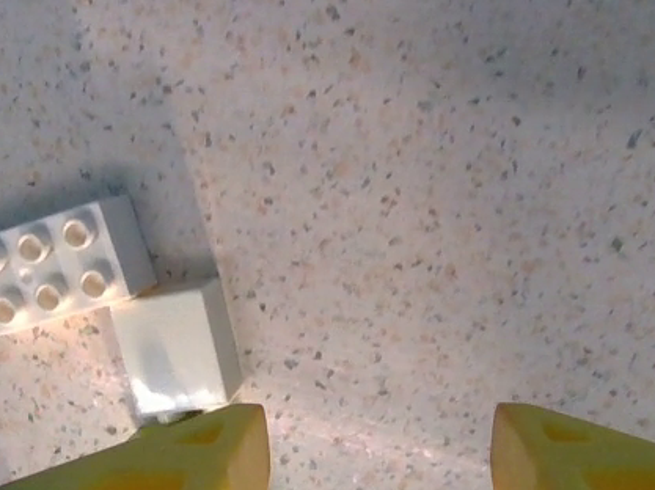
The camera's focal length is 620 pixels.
- If you cut the photo in half but wanted to keep the white studded brick at column 35, row 269, which half would you throw away, left or right? Answer in JSON.
- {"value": "right"}
- Asked which side of the plain white block at column 179, row 347 the white studded brick at column 35, row 269 is on, which answer would be the truth, right or left? Answer in JSON.
- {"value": "left"}
